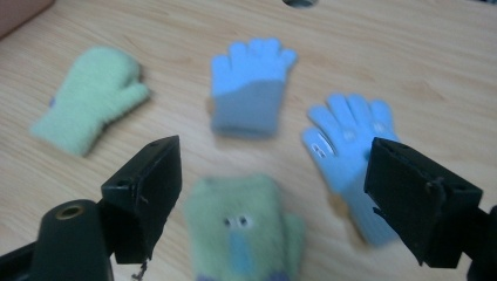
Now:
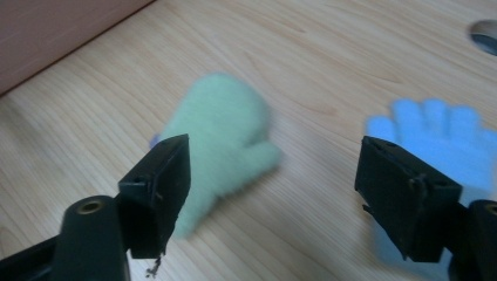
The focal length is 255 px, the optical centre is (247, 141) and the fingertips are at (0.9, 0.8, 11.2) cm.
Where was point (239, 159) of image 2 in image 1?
[117, 97]
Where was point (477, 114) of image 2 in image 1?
[280, 42]
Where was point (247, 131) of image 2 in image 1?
[120, 78]
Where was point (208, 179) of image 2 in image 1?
[93, 112]
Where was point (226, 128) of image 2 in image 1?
[106, 80]
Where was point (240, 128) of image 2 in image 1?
[115, 77]
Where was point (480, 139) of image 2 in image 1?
[278, 55]
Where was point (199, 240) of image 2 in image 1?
[97, 157]
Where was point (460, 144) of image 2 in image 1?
[266, 60]
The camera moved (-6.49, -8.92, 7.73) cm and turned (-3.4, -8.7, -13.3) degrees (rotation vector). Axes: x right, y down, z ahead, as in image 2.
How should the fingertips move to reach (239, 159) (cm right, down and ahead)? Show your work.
In image 1: (117, 97)
Lens distortion: small
Corrected for the turn = (117, 97) rotated by (3.4, 8.7, 13.3) degrees = (175, 61)
Shift in y = 61 - 159 = -98 px
Pixels from centre = 61 - 141 = -80 px
Depth = (focal length * move down - pixels from centre * move ahead) / shift = (255 * (-8.92) - (-80) * 7.73) / (-98) = (-2274.6 - (-618.4)) / (-98) = -1656.2 / (-98) = 16.9 cm
Right of the camera = (x - centre x) * depth / focal length = (239 - 247) * 16.9 / 255 = -0.5 cm
Down from the camera = (y - centre y) * depth / focal length = (159 - 141) * 16.9 / 255 = 1.2 cm
From the fingertips = (right, down, depth) - fingertips = (-0.5, 1.2, 16.9) - (0.9, 0.8, 11.2) = (-1.4, 0.4, 5.7) cm
Between the fingers? no
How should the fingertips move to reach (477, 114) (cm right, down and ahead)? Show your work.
In image 1: (280, 42)
Lens distortion: small
Corrected for the turn = (280, 42) rotated by (3.4, 8.7, 13.3) degrees = (347, 36)
Shift in x = 347 - 477 = -130 px
Pixels from centre = 347 - 247 = 100 px
Depth = (focal length * move right - pixels from centre * move ahead) / shift = (255 * (-6.49) - 100 * 7.73) / (-130) = (-1654.95 - 773) / (-130) = -2427.95 / (-130) = 18.7 cm
Right of the camera ≈ 17.1 cm
Down from the camera ≈ -2.0 cm
From the fingertips = (right, down, depth) - fingertips = (17.1, -2.0, 18.7) - (0.9, 0.8, 11.2) = (16.2, -2.8, 7.5) cm
Between the fingers? no
